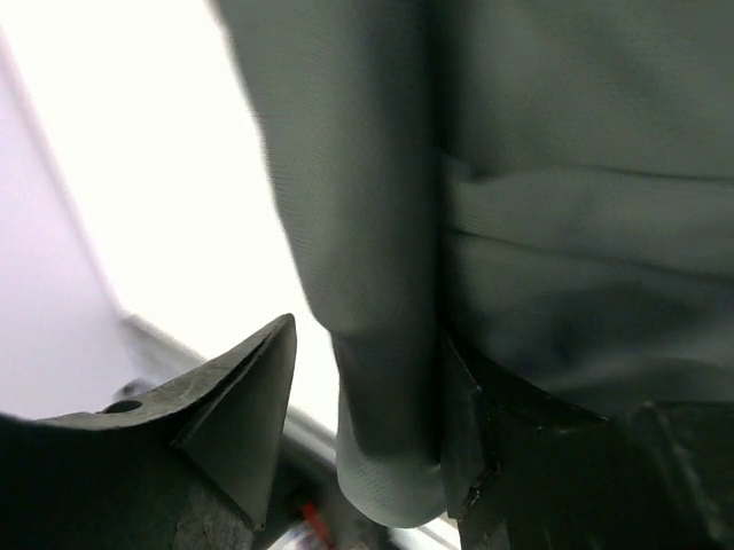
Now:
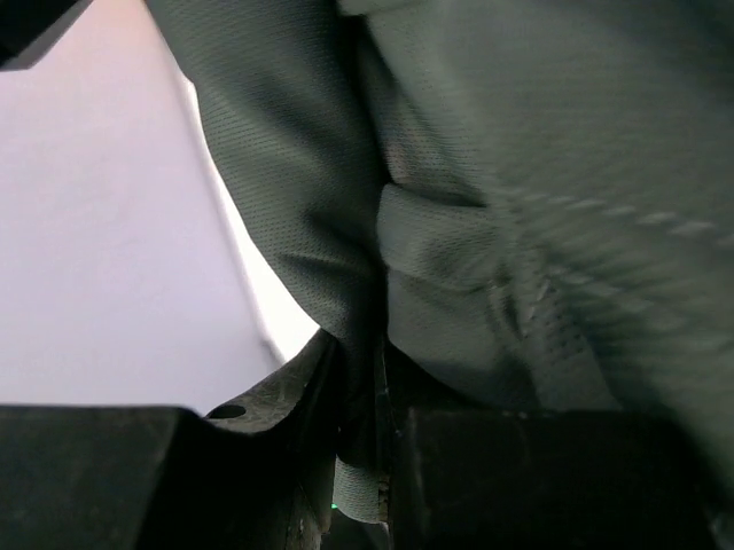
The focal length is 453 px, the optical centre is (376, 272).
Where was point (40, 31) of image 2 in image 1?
out of view
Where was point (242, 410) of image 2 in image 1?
on the gripper
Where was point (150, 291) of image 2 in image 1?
out of view
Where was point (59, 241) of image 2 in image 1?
out of view
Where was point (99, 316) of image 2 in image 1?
out of view
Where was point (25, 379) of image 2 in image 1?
out of view
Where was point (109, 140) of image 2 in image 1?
out of view
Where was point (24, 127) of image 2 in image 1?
out of view
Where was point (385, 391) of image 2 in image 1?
on the gripper
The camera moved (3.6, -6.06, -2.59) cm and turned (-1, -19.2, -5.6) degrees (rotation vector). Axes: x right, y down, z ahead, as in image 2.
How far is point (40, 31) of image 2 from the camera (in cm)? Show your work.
Same point in image 1: out of view, so can't triangulate
Estimated depth ≈ 14.6 cm
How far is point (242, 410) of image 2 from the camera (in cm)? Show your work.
Same point in image 1: it moves with the camera, so can't triangulate
Estimated depth ≈ 7.4 cm
